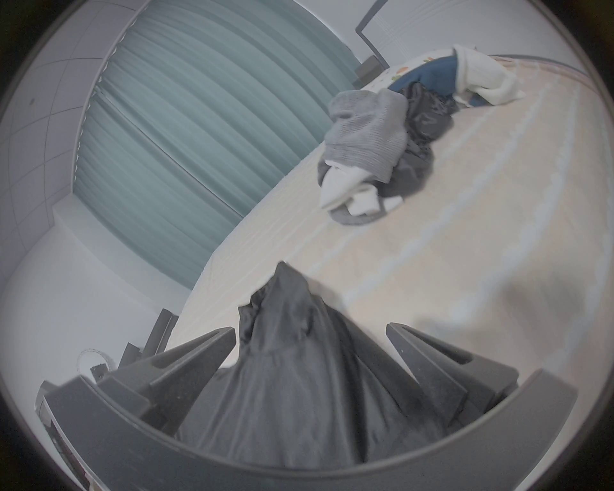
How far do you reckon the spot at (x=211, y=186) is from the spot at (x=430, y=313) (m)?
~1.714m
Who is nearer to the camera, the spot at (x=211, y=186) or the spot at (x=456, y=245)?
the spot at (x=456, y=245)
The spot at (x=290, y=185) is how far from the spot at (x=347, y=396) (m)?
~0.790m
